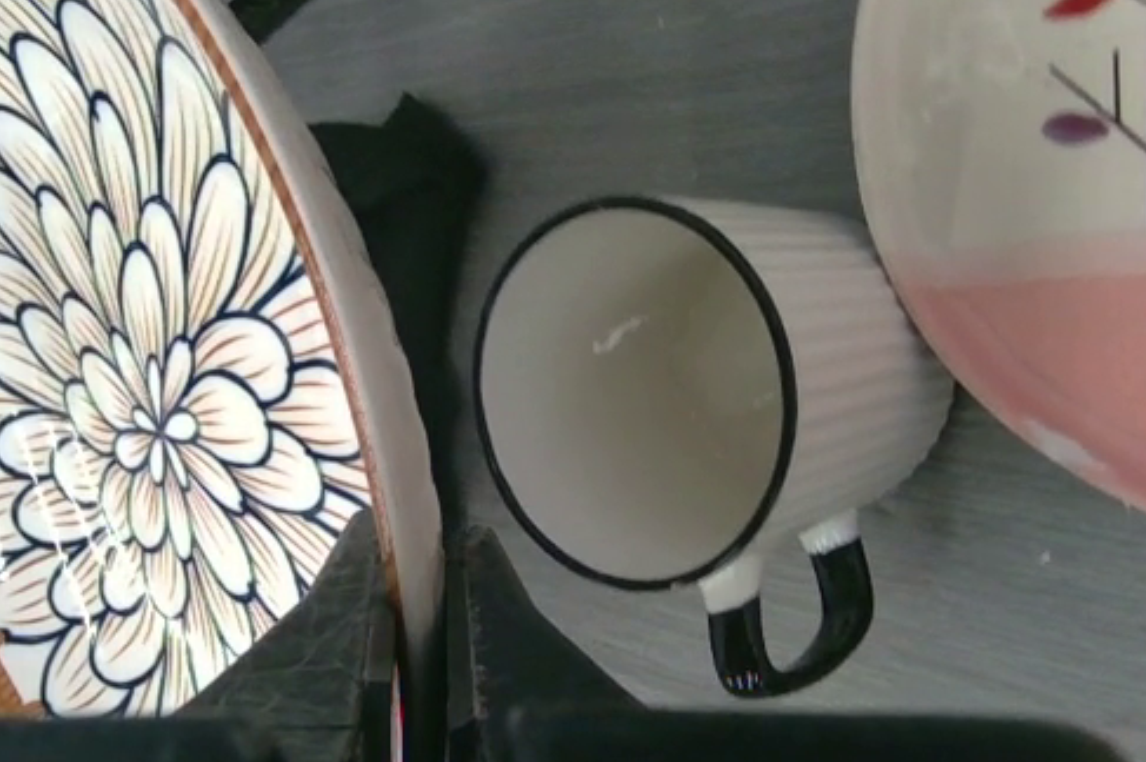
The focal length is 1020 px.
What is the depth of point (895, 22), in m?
0.239
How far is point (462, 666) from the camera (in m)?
0.093
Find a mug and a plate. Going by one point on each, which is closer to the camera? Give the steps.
Mug: at (714, 386), depth ≈ 30.3 cm
Plate: at (125, 363), depth ≈ 19.3 cm
Compare the depths: 19.3 < 30.3
Closer to the camera: plate
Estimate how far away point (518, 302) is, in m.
0.249
